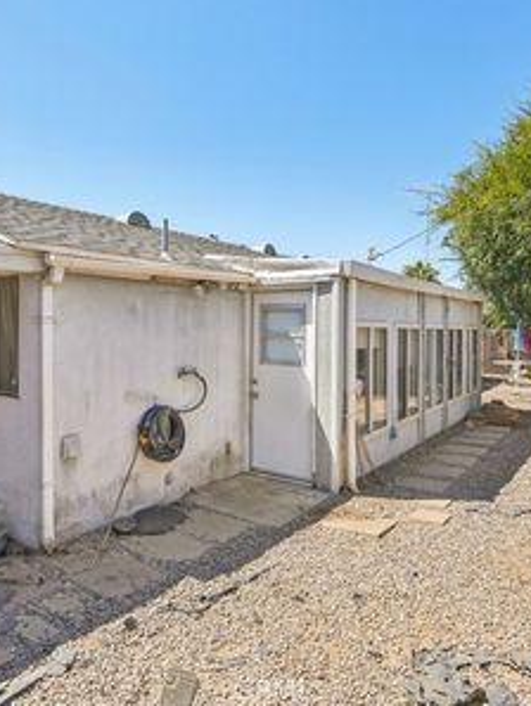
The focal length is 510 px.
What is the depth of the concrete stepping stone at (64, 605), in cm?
369.1
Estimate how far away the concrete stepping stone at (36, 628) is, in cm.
337.3
